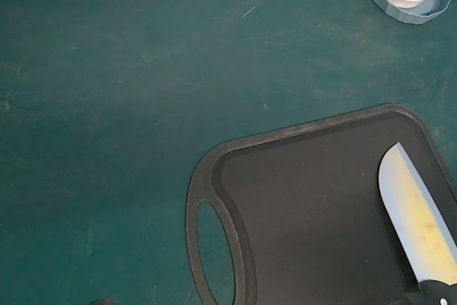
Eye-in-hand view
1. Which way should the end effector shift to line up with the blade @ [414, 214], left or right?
right
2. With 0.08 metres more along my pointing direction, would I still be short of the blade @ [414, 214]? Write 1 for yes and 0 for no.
1
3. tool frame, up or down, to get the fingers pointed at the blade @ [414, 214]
down
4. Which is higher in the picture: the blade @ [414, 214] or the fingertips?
the blade @ [414, 214]
